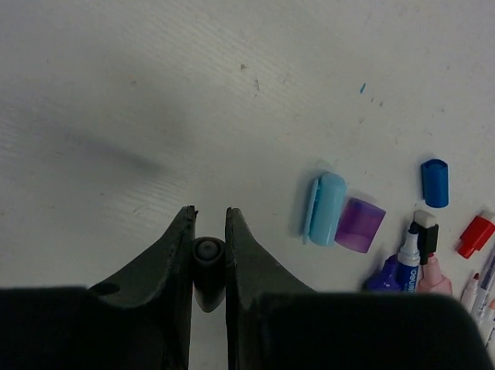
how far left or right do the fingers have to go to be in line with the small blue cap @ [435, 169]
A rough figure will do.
Right: 14 centimetres.
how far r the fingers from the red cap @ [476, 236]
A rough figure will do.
24 centimetres.
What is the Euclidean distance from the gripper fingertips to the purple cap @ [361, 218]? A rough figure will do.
12 centimetres.
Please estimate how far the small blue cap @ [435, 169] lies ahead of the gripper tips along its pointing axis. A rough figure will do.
7 centimetres.
